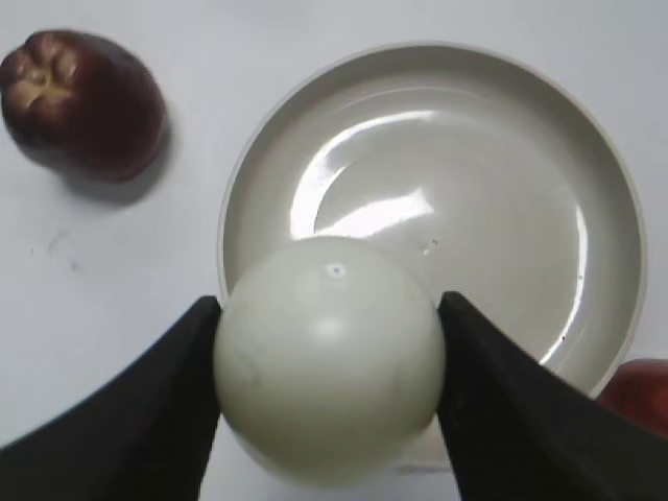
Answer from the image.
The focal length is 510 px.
Is the width of the pale cream egg above 68mm?
No.
How far is the pale cream egg at pixel (329, 354) away from the plate at pixel (585, 187)?
214mm.
i need the depth for the plate
260mm.
How far is the pale cream egg from me, looking through this camera?
92mm.
